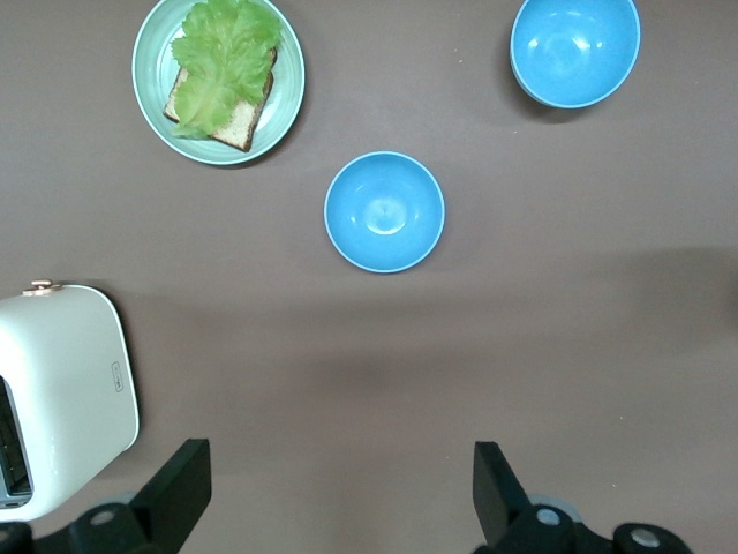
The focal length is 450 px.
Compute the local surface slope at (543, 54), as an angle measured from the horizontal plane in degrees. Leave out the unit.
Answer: 5
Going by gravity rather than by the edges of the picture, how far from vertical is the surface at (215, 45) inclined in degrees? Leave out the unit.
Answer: 76
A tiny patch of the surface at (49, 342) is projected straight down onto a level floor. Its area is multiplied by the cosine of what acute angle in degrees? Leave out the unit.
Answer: 88
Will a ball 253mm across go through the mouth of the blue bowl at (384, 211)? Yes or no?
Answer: no
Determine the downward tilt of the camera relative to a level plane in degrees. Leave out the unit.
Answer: 81
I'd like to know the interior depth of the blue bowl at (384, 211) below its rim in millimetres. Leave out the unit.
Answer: 36
